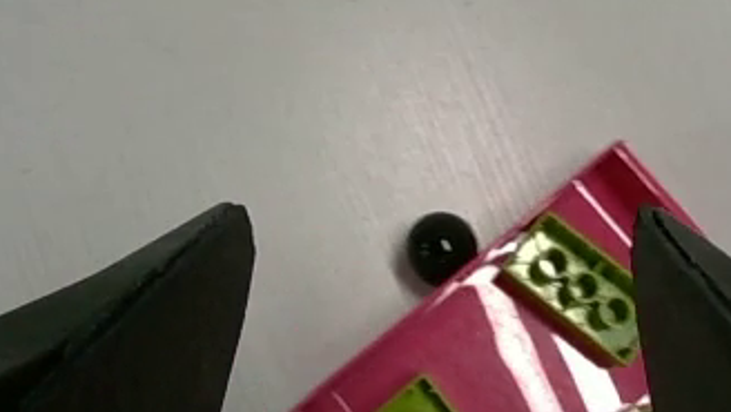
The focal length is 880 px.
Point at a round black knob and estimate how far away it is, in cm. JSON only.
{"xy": [440, 239], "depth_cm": 35.5}
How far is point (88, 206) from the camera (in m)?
0.368
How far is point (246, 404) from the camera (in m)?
0.358
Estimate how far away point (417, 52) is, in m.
0.403
